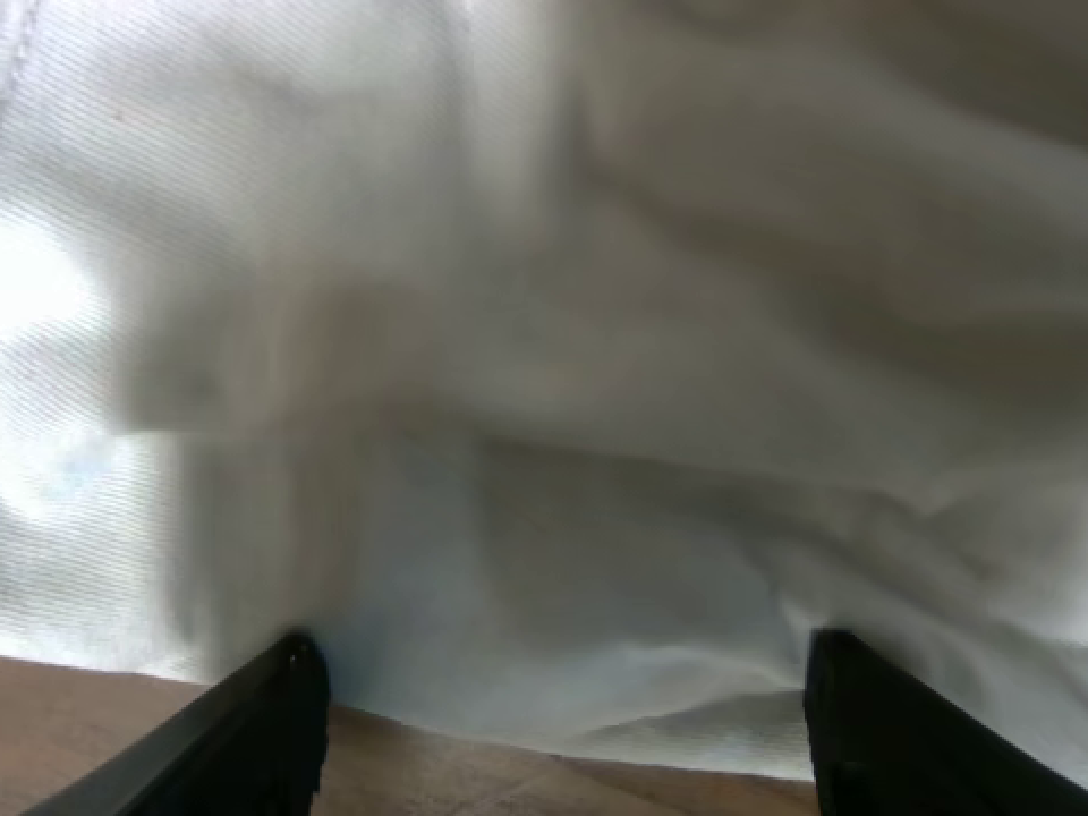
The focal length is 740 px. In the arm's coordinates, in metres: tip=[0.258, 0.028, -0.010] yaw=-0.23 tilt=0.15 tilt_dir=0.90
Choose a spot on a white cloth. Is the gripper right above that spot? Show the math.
White cloth: at (563, 343)
Where the gripper would land: (545, 666)
Offset right in the image ≈ 0.002 m
Offset up in the image ≈ 0.043 m
Image right, in the arm's axes = (cos(yaw), sin(yaw)) = (cos(-0.23), sin(-0.23)) = (0.974, -0.228)
Image up, in the arm's axes = (-sin(yaw), cos(yaw)) = (0.228, 0.974)
Move = offset right * image right + offset up * image up = 0.002 * (0.974, -0.228) + 0.043 * (0.228, 0.974) = (0.012, 0.041) m
New position = tip + move = (0.258, 0.028) + (0.012, 0.041) = (0.270, 0.069) m
Distance to move = sqrt(0.012^2 + 0.041^2) = 0.043 m
Lined up (within 0.02 m)? 0.043 >= 0.02, so no
